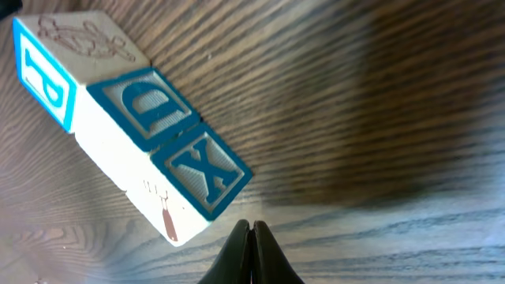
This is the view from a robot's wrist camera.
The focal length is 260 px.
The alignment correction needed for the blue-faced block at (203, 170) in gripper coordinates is 1.6 centimetres to the left and 2.4 centimetres up.
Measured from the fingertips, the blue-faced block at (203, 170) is 3.0 centimetres away.
